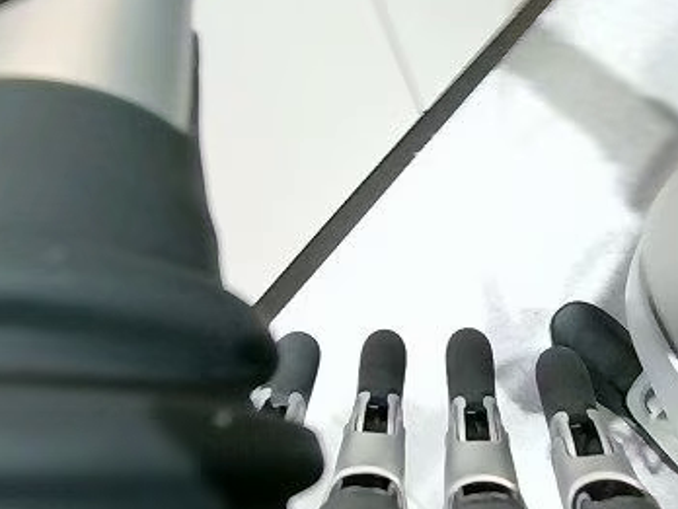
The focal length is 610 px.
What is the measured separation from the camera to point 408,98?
23.48 inches

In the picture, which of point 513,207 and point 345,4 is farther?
point 513,207

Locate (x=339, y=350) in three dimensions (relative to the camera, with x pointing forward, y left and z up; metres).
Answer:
(0.682, -0.003, -0.106)

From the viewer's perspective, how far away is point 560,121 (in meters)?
0.681

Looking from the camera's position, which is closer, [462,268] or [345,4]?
[345,4]

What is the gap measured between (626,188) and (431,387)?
304 millimetres

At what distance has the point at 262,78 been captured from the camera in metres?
0.454

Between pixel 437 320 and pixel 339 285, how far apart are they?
0.121 meters

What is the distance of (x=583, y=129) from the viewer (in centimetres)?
66.9

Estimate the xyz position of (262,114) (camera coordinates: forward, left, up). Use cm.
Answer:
(47.6, 5.8, 10.9)

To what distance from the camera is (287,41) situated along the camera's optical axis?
0.447 meters

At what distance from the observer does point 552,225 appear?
0.651 m

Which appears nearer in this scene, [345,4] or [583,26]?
[345,4]

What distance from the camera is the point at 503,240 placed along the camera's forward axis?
66.2cm

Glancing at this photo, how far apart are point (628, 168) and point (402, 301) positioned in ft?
0.958

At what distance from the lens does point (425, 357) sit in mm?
653

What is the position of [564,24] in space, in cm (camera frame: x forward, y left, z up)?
(71.3, -27.7, 28.3)

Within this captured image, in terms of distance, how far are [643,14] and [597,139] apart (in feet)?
0.567

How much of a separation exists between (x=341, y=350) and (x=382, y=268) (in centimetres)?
10.2

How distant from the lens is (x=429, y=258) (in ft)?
2.235

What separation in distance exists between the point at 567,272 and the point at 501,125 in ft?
0.632
